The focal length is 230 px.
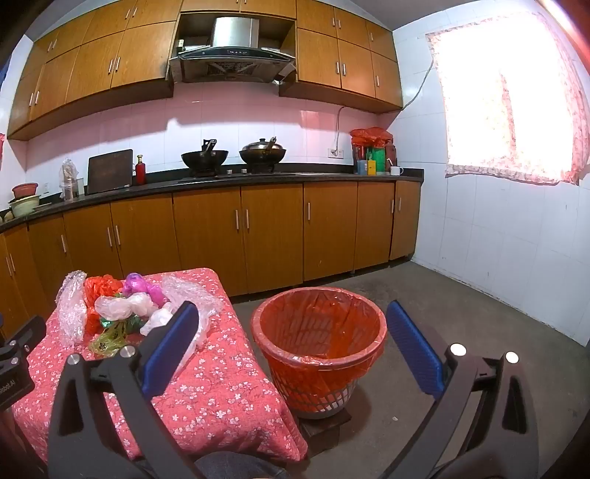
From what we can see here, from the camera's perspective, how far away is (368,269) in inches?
71.06

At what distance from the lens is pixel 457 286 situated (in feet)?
4.602

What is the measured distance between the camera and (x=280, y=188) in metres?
1.276

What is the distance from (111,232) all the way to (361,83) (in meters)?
2.083

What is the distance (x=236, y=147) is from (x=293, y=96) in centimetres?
66.8

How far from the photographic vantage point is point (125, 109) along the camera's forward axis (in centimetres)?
117.1

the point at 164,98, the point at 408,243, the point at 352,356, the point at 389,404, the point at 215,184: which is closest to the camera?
the point at 352,356

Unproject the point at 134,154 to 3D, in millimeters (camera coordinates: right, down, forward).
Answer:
(-1217, -656, 1312)

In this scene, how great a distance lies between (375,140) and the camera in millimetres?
1807

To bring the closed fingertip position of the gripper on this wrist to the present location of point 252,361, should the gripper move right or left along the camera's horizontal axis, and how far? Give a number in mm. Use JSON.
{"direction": "left", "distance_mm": 70}

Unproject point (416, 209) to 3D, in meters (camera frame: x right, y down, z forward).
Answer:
(1.074, -0.272, 1.774)

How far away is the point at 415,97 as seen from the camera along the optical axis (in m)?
1.560

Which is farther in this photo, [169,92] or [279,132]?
[279,132]

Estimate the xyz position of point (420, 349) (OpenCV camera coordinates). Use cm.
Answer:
(5.1, 4.4, 7.4)

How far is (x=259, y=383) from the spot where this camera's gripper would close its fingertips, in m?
0.239

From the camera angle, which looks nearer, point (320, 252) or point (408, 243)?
point (320, 252)

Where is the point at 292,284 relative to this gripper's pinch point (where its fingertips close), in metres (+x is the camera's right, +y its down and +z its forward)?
(-0.008, 0.253, 1.348)

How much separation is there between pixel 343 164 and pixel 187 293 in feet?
6.327

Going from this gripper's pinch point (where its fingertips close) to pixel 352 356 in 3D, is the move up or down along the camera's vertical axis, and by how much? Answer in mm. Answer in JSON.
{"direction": "down", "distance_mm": 156}

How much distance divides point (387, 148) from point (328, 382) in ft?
6.762

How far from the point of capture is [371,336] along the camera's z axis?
444 millimetres

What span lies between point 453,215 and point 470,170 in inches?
15.66

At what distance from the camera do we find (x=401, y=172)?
6.022 feet

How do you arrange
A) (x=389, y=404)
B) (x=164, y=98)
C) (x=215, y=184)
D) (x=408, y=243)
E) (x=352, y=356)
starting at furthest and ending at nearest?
(x=408, y=243)
(x=164, y=98)
(x=215, y=184)
(x=389, y=404)
(x=352, y=356)

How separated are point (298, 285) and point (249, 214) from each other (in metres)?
0.618

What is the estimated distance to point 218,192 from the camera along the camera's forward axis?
114.7 cm
